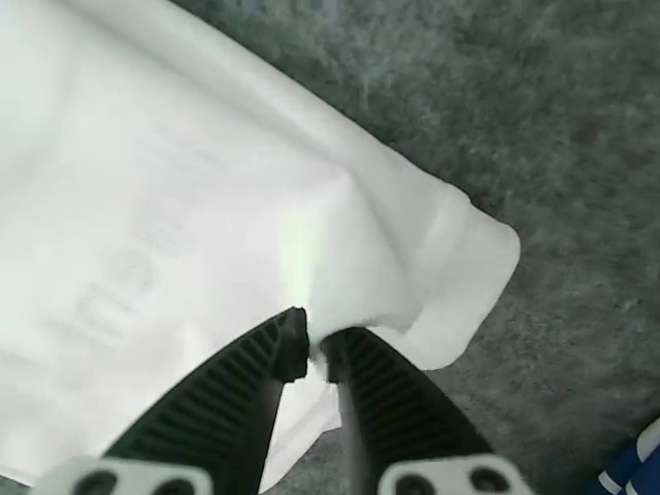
Given the surface at column 644, row 373 and the surface at column 560, row 135, return the one farther from the camera.
Options: the surface at column 560, row 135 | the surface at column 644, row 373
the surface at column 644, row 373
what is distance of the surface at column 75, row 262 to the camera
Options: 5 inches | 12 inches
5 inches
What's the camera's distance to the surface at column 588, row 414?
Options: 23 inches | 41 inches | 12 inches | 7 inches
7 inches
How far would I have to move to get from the surface at column 288, row 324 to the surface at column 120, row 256 in a straight line?
Options: 5 inches | 1 inch | 2 inches
2 inches
camera to the surface at column 120, row 256 distance pls
Options: 8 inches | 11 inches | 5 inches
5 inches
What distance separates the surface at column 288, row 324 from the camera?
Options: 2 inches | 5 inches
5 inches
How far is the surface at column 353, row 158 from where the picture was taken?
Options: 5 inches | 8 inches | 3 inches | 2 inches
5 inches
